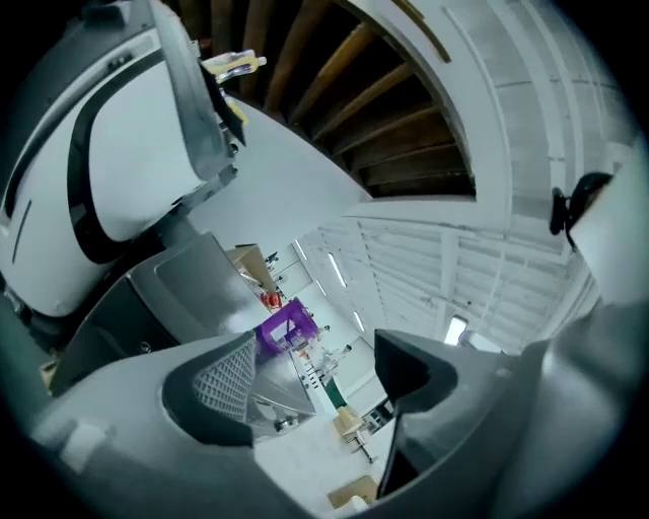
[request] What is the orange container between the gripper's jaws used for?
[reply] The container there is purple, not orange; its use isn't clear.
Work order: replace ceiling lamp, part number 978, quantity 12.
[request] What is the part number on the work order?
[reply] Part number 978
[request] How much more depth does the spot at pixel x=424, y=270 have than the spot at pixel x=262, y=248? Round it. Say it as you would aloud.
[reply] forty-two centimetres
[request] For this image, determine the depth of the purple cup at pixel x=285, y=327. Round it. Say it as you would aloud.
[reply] forty-seven centimetres
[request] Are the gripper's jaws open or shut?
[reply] The gripper's jaws are open, with a gap between them.
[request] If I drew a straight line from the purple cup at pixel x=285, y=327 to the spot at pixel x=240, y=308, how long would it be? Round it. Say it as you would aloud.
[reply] sixteen centimetres
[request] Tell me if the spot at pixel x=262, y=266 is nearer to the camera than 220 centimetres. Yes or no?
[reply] yes
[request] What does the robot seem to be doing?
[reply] It seems to be reaching toward or handling a container with its gripper.
